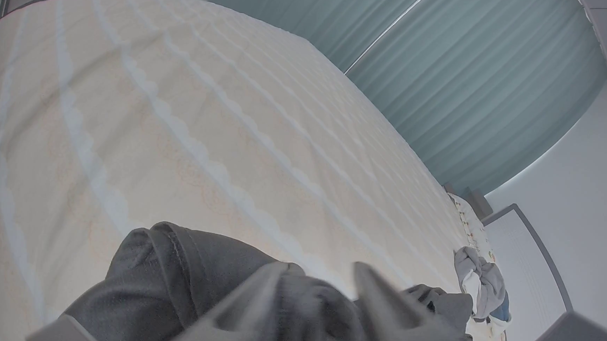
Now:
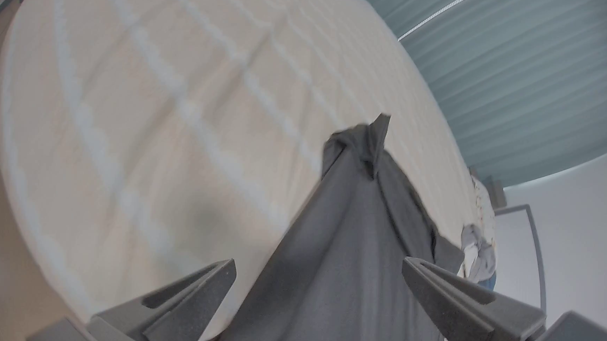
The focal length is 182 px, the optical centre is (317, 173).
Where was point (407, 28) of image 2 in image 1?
[352, 60]
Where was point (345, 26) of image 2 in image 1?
[260, 48]
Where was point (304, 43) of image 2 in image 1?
[173, 57]
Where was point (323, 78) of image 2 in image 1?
[183, 89]
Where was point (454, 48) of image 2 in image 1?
[401, 70]
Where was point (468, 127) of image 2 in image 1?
[432, 145]
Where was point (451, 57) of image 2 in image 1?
[399, 80]
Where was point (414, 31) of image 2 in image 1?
[359, 62]
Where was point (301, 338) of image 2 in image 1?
out of view
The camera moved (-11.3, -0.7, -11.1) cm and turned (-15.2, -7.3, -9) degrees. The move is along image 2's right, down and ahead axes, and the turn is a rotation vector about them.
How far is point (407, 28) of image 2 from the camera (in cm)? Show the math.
Same point in image 1: (352, 60)
Lens distortion: too large to triangulate
Depth ≈ 102.7 cm
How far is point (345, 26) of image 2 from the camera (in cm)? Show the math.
Same point in image 1: (260, 48)
Lens distortion: too large to triangulate
Depth ≈ 39.4 cm
